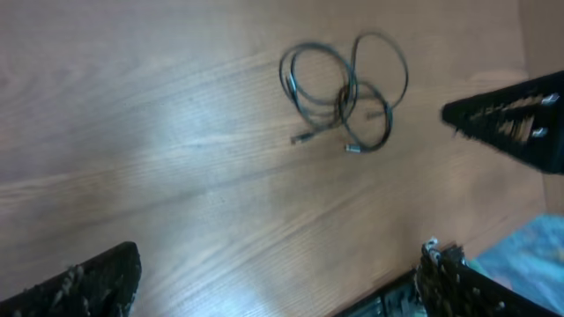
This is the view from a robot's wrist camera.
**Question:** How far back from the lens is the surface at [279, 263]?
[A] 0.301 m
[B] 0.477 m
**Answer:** [B]

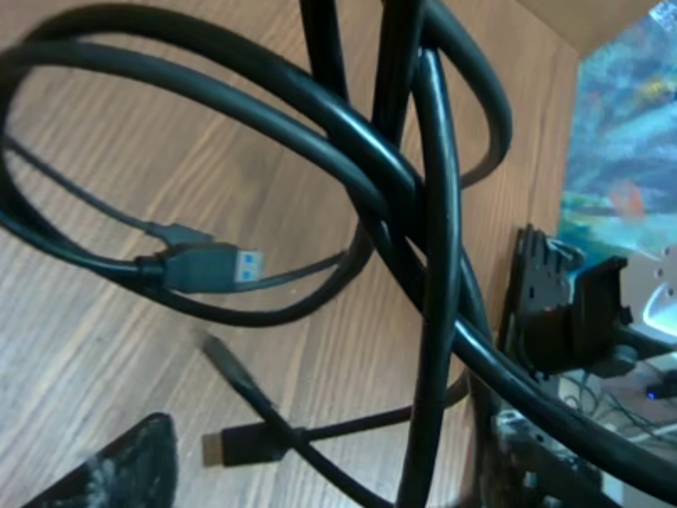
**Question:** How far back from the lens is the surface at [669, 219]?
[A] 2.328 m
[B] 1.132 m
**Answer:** [B]

